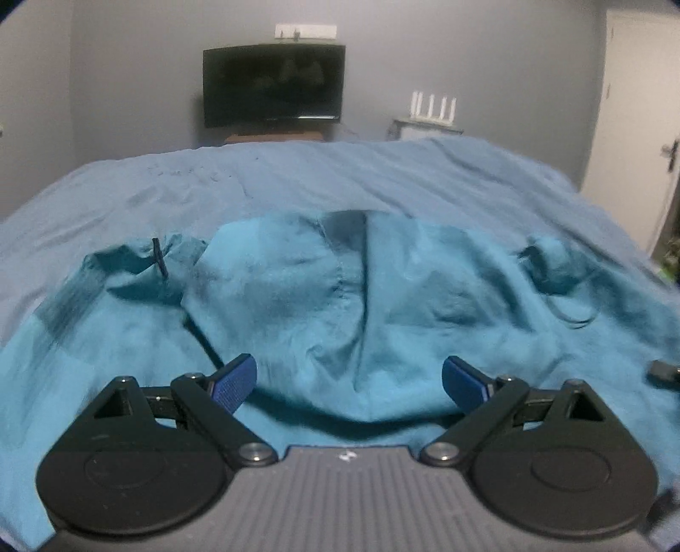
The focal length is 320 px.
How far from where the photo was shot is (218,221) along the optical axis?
0.478m

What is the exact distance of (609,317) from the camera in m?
0.326

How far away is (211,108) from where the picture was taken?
4.524 ft

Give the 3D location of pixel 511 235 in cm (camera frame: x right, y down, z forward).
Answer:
(28.6, -8.1, 48.4)

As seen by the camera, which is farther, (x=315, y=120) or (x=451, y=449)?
(x=315, y=120)

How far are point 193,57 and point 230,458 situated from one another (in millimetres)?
2006

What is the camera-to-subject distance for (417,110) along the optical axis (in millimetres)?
1643

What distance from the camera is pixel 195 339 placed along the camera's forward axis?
26.1 cm

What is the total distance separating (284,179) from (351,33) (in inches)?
55.11

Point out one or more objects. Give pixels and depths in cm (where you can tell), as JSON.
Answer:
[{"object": "shirt", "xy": [383, 306]}, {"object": "bed", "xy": [298, 178], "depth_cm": 65.1}]

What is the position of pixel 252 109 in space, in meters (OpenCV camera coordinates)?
(-0.482, -0.913, 1.430)

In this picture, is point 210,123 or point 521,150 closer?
point 210,123

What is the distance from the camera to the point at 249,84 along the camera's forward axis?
134.5 cm

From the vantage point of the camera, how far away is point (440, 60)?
147.8cm

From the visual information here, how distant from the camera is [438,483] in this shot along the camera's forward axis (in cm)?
5.0

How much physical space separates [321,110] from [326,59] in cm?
29.5

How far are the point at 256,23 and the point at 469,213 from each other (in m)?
1.681

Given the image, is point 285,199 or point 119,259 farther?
point 285,199
